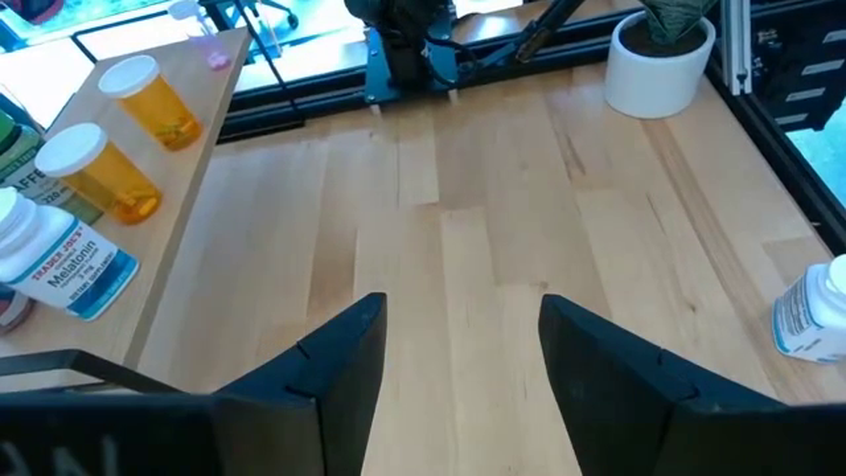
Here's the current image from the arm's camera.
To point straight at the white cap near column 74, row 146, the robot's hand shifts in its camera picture up.
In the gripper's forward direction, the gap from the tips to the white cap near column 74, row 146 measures 188 mm.
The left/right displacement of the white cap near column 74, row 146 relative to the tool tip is 245 mm left.
